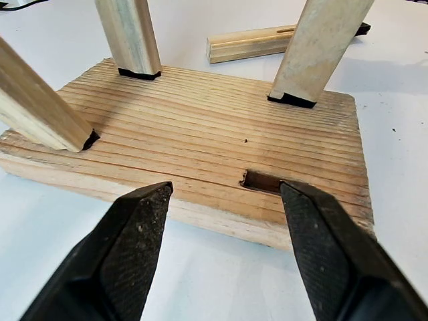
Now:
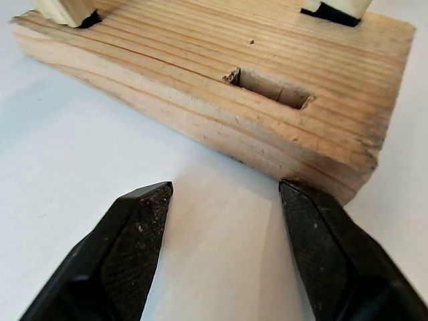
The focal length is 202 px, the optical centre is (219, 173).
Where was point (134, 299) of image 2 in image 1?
on the gripper
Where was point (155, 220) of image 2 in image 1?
on the gripper
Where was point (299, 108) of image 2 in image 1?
hidden
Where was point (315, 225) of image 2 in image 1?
on the gripper
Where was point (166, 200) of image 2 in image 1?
on the gripper
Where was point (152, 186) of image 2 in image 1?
on the gripper
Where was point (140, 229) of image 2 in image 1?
on the gripper
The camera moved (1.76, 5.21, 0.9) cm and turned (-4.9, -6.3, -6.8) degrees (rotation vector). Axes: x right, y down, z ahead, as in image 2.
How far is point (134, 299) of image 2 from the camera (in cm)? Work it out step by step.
Same point in image 1: it moves with the camera, so can't triangulate
Depth by eye: about 6.3 cm
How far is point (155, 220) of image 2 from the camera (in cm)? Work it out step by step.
Same point in image 1: it moves with the camera, so can't triangulate
Depth by eye: about 7.8 cm
